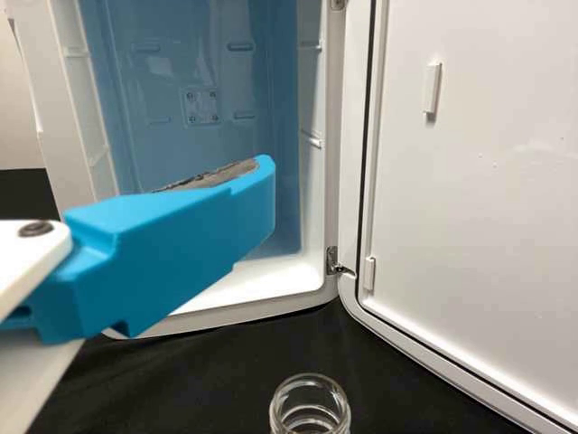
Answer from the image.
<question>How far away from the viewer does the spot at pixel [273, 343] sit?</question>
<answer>15.7 inches</answer>
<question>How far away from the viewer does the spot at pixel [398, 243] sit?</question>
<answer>13.8 inches</answer>
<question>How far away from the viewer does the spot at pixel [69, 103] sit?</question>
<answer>12.5 inches</answer>
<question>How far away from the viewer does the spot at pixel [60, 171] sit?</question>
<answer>13.1 inches</answer>
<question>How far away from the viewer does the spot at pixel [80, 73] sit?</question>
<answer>13.9 inches</answer>
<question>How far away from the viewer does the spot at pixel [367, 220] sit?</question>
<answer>14.5 inches</answer>
